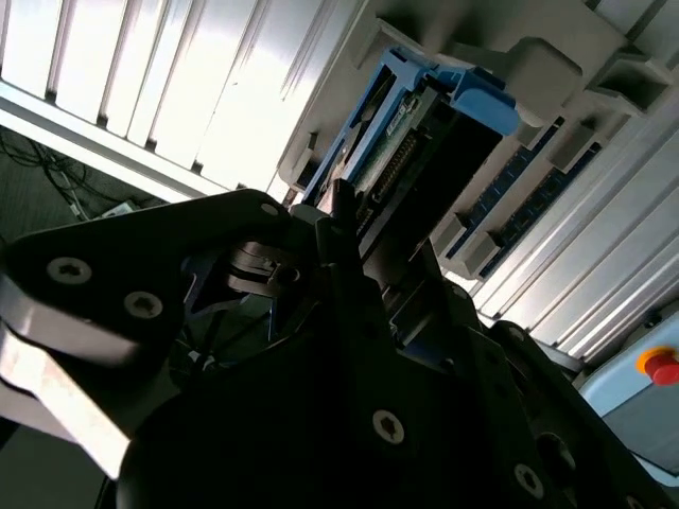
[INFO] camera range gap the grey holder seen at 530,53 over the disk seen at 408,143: 1.8 in
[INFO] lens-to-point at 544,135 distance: 12.0 in
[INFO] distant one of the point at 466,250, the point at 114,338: the point at 466,250
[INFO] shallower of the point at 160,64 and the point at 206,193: the point at 160,64
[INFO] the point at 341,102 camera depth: 12.5 in
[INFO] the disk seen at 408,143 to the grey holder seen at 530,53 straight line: 3.5 in
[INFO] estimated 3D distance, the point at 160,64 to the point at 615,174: 14.8 in
